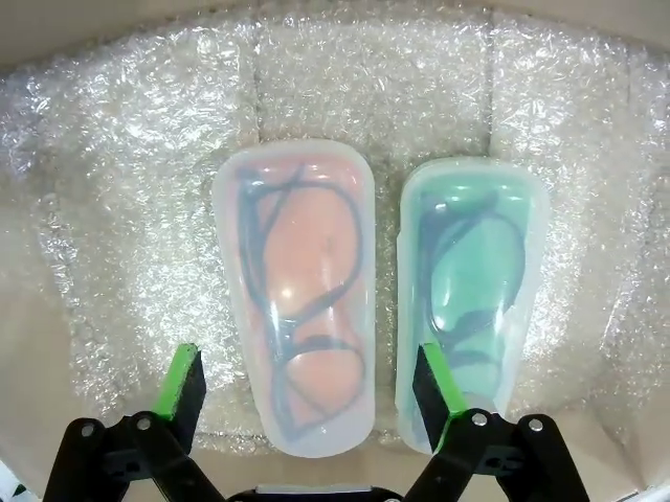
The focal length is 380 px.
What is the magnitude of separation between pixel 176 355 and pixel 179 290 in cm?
6.1

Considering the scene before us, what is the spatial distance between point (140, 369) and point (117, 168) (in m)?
0.120

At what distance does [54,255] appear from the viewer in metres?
0.162

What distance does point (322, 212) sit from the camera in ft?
0.496

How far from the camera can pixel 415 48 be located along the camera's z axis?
13.2cm

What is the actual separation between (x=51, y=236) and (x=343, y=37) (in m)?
0.171

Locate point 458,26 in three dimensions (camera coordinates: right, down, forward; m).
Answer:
(0.049, -0.094, 0.127)

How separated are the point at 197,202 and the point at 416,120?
0.100 metres

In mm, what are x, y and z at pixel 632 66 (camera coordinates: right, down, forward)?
(147, -95, 126)

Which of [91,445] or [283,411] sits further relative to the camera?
[283,411]

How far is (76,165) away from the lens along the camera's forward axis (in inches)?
5.81

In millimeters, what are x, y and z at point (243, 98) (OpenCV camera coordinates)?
(-37, -65, 140)

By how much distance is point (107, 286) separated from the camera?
0.577ft

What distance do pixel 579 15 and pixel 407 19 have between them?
74 mm

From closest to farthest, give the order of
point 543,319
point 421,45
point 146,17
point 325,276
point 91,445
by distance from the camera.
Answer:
point 91,445 → point 146,17 → point 421,45 → point 325,276 → point 543,319

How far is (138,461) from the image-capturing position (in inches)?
3.20

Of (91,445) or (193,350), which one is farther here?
(193,350)

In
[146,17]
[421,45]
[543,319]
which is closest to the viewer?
[146,17]

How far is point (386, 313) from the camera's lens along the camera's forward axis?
0.184 m

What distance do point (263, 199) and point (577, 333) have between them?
0.196 meters

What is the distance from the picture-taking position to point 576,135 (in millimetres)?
146

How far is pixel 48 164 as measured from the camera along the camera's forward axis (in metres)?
0.144
